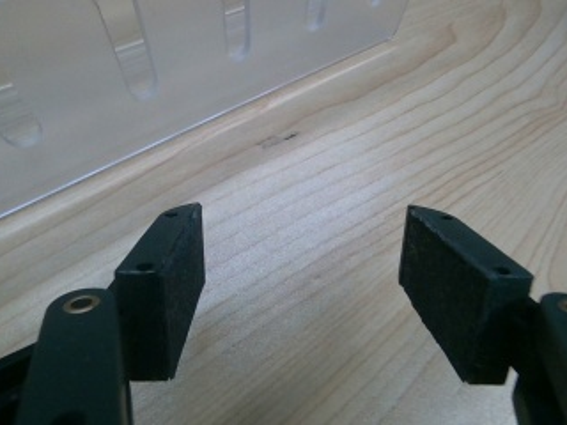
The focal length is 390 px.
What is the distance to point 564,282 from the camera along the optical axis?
21.0cm

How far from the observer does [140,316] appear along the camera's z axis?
0.07 meters

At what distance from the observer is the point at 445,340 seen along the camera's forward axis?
0.293 ft

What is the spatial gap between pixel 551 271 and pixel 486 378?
0.17 meters

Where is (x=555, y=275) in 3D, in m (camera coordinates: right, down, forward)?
(0.146, 0.034, 0.212)

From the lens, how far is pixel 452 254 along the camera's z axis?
3.39 inches

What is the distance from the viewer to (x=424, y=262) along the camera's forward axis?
9.8cm

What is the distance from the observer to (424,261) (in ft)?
0.32

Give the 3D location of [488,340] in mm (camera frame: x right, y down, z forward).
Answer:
(40, 25, 78)

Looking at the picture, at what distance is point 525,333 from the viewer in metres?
0.07

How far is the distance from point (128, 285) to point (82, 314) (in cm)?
1.0

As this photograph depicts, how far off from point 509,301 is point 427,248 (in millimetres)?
24

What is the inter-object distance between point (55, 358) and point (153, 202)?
15.3 cm

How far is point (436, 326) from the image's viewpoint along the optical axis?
9.2 centimetres
